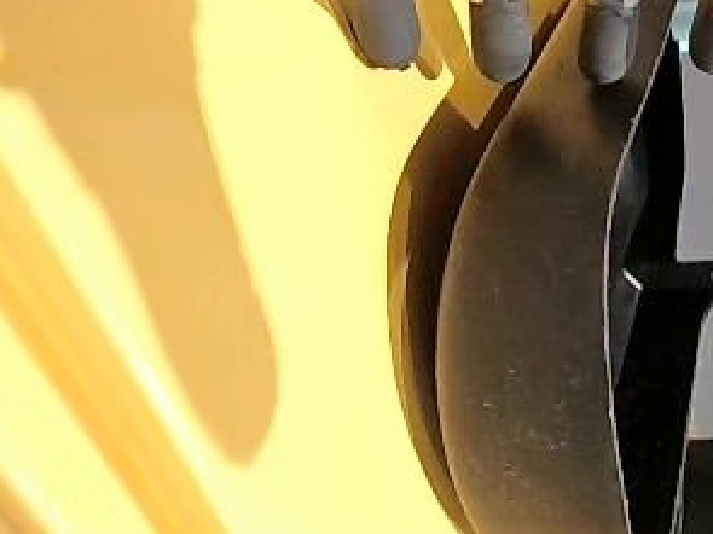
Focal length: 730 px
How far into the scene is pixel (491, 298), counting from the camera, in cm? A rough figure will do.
16
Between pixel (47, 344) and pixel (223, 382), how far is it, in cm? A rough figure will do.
3
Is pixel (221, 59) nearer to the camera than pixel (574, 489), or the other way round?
pixel (221, 59)
